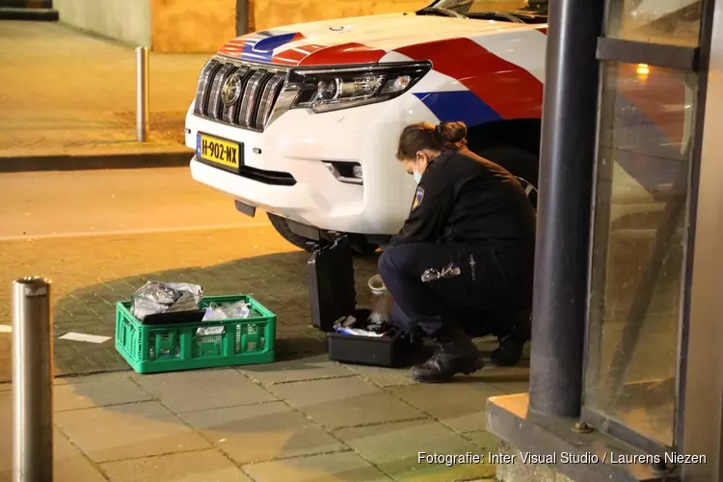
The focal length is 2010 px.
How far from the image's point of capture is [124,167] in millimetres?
18943

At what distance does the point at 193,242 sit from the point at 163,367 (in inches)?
179

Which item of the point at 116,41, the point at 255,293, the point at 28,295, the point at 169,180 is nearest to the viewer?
the point at 28,295

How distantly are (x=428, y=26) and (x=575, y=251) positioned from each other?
5.10 m

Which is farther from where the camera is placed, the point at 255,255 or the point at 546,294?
the point at 255,255

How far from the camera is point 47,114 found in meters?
22.2

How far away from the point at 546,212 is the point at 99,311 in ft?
14.9

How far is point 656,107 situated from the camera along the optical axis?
6.24 m

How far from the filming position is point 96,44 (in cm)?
3255

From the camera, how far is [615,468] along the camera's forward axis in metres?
6.16

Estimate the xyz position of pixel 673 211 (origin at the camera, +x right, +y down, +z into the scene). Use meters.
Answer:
(0.95, -0.09, 6.13)

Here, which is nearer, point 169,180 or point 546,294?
point 546,294

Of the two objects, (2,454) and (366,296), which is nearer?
(2,454)

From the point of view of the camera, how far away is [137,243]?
13509mm

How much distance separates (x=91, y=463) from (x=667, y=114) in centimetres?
258

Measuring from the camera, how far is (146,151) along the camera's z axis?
758 inches

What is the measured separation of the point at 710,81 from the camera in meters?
5.73

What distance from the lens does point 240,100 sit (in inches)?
445

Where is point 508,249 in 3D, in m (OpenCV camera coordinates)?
(0.66, 0.04, 9.10)

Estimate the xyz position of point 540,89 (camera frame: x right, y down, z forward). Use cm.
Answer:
(95, -80, 1065)

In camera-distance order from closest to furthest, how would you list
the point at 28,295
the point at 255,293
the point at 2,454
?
the point at 28,295 → the point at 2,454 → the point at 255,293

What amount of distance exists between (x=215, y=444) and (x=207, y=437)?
150mm

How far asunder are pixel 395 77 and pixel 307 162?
65 centimetres
